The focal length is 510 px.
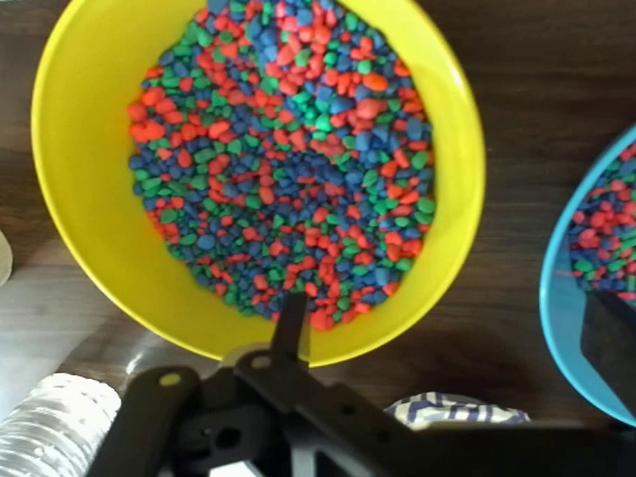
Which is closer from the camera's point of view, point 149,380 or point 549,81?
point 149,380

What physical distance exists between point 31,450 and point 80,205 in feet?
0.50

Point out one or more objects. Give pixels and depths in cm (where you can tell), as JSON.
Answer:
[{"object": "blue bowl", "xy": [558, 297]}, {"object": "patterned bowl", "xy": [454, 409], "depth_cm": 28.6}, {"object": "yellow bowl", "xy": [80, 192], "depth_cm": 22.3}]

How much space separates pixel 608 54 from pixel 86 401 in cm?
34.2

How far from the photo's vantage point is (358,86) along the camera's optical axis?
207 mm

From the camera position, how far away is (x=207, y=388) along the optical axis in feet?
0.38

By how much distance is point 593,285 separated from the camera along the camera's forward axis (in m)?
0.25

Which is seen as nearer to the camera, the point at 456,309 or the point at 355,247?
the point at 355,247

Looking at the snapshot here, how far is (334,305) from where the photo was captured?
0.808ft

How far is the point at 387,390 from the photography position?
0.32m

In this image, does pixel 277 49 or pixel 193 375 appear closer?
pixel 193 375

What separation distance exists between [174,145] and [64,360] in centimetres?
18.5

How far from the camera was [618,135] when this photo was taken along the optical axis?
229 millimetres

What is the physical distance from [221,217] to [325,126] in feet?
0.24

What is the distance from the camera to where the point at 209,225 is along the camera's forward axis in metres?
0.26

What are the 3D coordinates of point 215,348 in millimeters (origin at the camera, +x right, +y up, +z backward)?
(-47, -51, -240)

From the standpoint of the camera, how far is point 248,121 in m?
0.25

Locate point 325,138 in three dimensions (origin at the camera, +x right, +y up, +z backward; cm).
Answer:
(0.4, 4.4, -22.5)
